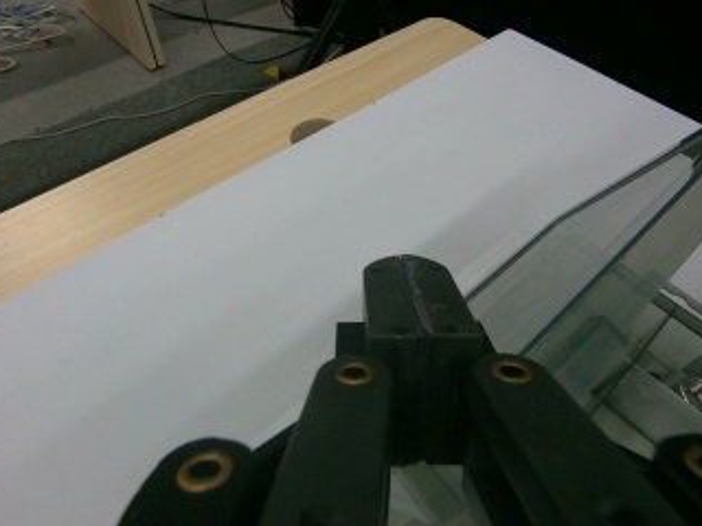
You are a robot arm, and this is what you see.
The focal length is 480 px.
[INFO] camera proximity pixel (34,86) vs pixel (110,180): pixel (110,180)
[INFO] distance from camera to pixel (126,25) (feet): 5.1
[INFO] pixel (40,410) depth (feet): 0.8
